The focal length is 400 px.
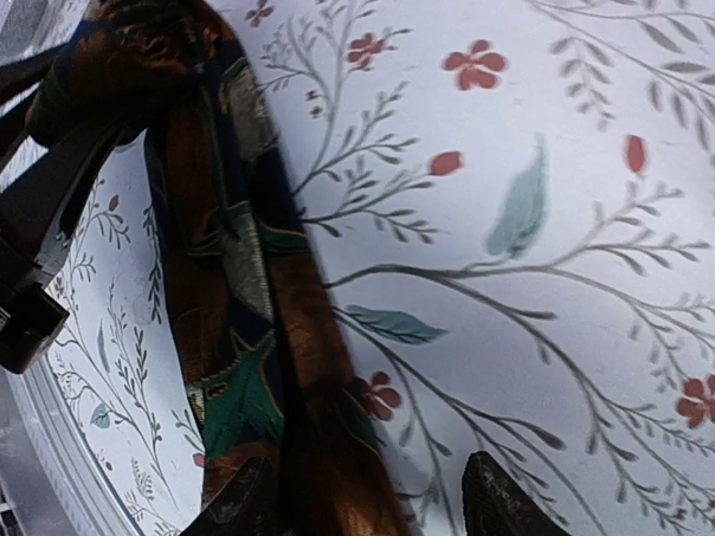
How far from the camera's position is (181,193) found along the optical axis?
0.136 metres

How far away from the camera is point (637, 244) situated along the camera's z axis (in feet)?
0.257

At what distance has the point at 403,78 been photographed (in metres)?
0.107

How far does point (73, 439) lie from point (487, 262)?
29.1 centimetres

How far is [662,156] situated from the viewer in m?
0.075

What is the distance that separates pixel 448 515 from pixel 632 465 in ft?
0.174

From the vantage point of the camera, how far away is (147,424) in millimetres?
167

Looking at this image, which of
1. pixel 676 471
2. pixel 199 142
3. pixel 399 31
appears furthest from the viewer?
pixel 199 142

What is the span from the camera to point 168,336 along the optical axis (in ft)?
0.511

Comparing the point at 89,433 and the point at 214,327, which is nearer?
the point at 214,327

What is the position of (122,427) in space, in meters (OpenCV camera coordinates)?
(-0.126, 0.086, 0.180)

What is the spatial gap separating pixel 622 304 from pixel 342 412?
3.15 inches

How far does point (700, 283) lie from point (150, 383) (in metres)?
0.204

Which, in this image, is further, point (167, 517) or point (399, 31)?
point (167, 517)

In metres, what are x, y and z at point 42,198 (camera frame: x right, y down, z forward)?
(-0.090, -0.020, 0.090)

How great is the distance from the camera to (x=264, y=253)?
4.68 inches

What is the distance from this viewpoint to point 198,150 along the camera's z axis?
13.3cm

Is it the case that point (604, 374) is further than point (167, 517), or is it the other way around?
point (167, 517)

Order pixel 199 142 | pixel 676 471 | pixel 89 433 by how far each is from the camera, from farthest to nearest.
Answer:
pixel 89 433 → pixel 199 142 → pixel 676 471

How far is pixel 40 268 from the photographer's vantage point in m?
0.096

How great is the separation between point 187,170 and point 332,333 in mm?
79

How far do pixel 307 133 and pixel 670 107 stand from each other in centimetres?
10.5

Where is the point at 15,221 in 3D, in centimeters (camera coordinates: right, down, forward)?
(-9.3, -1.2, 8.3)
